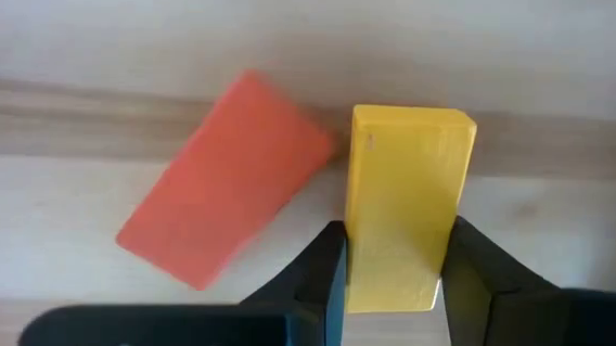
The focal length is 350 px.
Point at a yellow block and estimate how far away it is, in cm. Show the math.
Location: (412, 141)
Edge pixels: (346, 206), (455, 215)
Span in the image = √((455 − 346)² + (215 − 206)²) = 109 px
Real span ≈ 2.9 cm
Depth = focal length × real span / span in the image = 350 × 2.9 / 109 = 9.3 cm
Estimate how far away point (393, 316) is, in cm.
13.8
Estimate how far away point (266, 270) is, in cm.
12.5
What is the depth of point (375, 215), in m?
0.09
